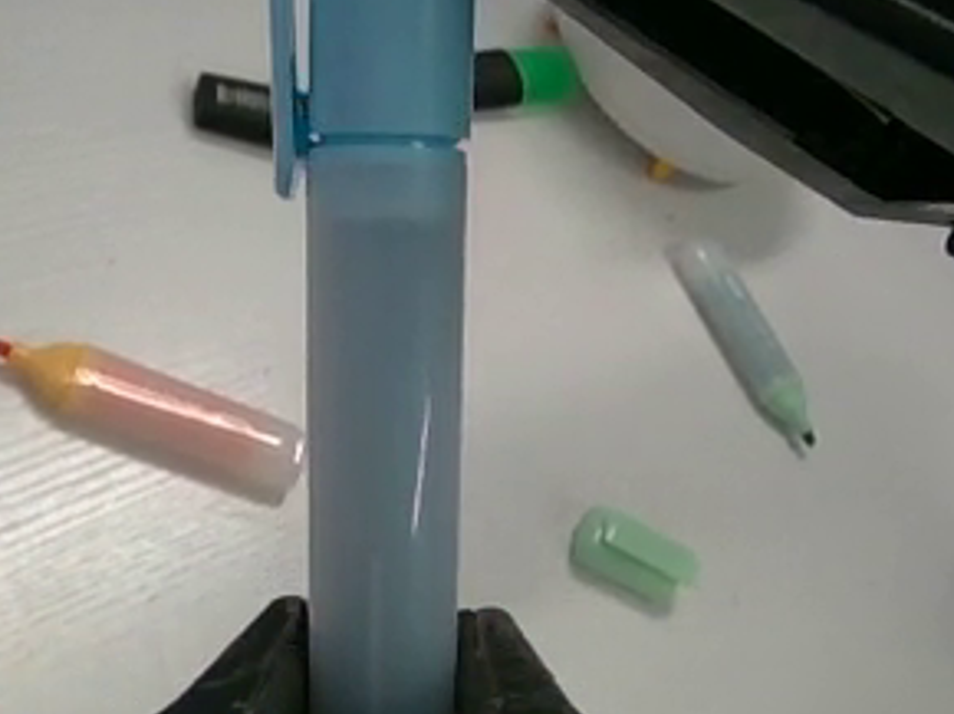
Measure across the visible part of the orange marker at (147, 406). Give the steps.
True span ≈ 2.6 cm
Edge pixels: (131, 449), (161, 372)
Span in pixels = √((161 − 131)² + (449 − 372)²) = 83 px
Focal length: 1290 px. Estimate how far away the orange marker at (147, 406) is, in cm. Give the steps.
Distance = focal length × true span / span in pixels = 1290 × 2.6 / 83 = 40.4 cm
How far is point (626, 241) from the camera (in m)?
0.56
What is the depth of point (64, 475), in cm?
39.5
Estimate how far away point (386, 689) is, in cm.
11.8
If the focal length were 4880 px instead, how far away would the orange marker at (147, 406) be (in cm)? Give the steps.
Distance = focal length × true span / span in pixels = 4880 × 2.6 / 83 = 152.9 cm
